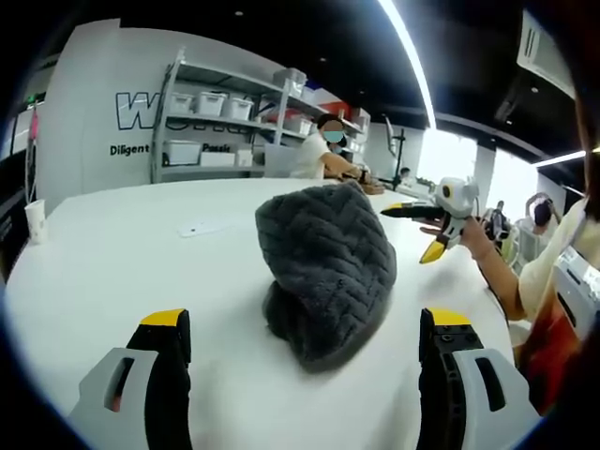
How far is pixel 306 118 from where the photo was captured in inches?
127.78

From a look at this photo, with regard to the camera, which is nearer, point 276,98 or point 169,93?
point 169,93

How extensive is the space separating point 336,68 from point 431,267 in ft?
13.462

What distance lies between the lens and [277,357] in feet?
0.478

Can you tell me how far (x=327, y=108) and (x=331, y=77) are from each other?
79.8 centimetres

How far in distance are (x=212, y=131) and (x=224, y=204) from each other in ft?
7.726

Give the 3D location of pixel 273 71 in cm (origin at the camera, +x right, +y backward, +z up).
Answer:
(-50.8, -255.5, 255.0)

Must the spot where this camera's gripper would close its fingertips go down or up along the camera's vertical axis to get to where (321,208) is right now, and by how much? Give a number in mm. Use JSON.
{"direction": "up", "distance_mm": 64}

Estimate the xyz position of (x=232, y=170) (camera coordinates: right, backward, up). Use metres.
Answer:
(-0.878, -2.261, 0.676)

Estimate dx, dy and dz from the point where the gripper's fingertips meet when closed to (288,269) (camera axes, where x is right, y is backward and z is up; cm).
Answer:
(-0.9, -2.6, 1.7)

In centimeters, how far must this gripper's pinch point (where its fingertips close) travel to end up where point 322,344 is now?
4.6

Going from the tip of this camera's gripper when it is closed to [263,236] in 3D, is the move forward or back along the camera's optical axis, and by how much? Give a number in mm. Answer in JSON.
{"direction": "forward", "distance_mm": 35}

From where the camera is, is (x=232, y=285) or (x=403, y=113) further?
(x=403, y=113)

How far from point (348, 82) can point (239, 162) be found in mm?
3135

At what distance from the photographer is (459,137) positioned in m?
3.920

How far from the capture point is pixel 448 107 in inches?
129.83

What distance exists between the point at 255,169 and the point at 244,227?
218.8 centimetres

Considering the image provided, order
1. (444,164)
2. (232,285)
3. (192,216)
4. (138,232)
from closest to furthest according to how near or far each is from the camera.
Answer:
(232,285), (138,232), (192,216), (444,164)

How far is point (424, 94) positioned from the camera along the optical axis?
8.331 ft

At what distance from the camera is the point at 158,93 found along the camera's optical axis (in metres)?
1.485

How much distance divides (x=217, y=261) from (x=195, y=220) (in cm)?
18.6

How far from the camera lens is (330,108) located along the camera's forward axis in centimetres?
402.4

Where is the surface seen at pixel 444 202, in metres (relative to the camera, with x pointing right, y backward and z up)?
(0.270, -0.311, 0.045)

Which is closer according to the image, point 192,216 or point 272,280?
point 272,280

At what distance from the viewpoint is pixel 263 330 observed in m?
0.174

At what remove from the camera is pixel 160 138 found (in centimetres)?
136.3

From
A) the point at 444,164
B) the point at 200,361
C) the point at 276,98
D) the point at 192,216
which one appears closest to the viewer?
the point at 200,361
